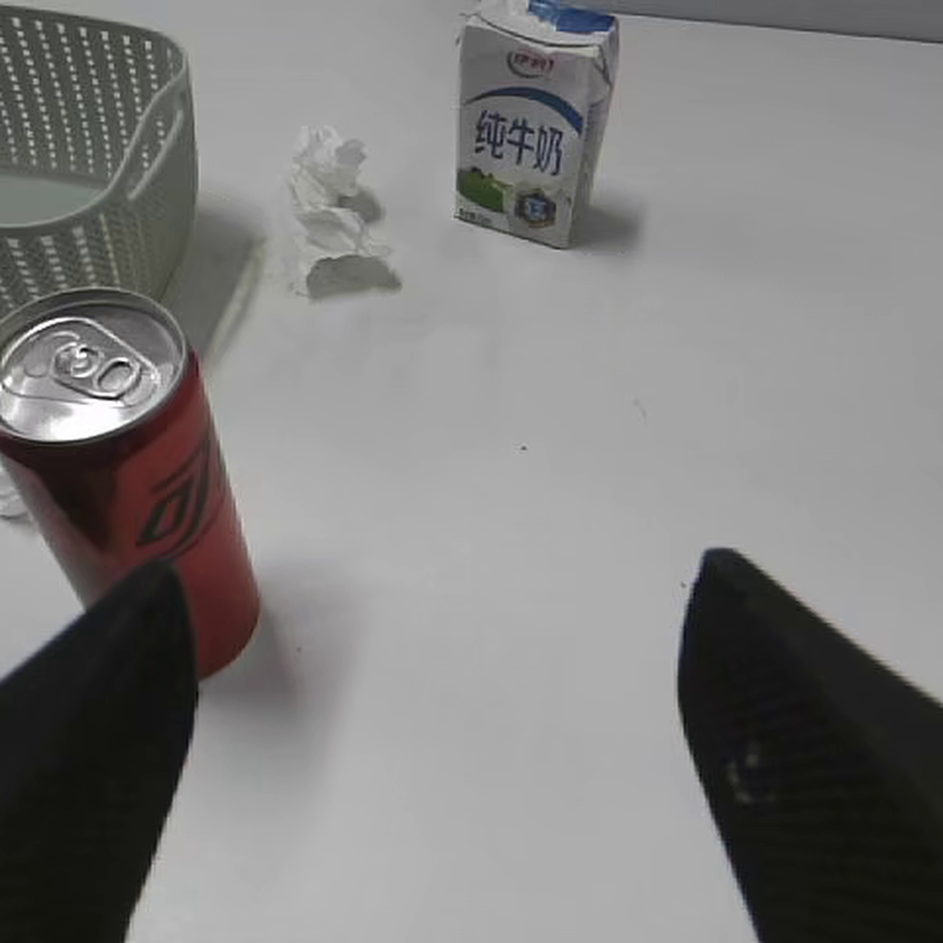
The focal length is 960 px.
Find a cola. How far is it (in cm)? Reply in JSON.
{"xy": [118, 474], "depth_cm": 24.5}
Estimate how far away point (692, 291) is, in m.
0.470
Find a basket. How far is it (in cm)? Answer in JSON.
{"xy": [20, 276], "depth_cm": 37.0}
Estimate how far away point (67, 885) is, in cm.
8.4
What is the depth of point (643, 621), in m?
0.360
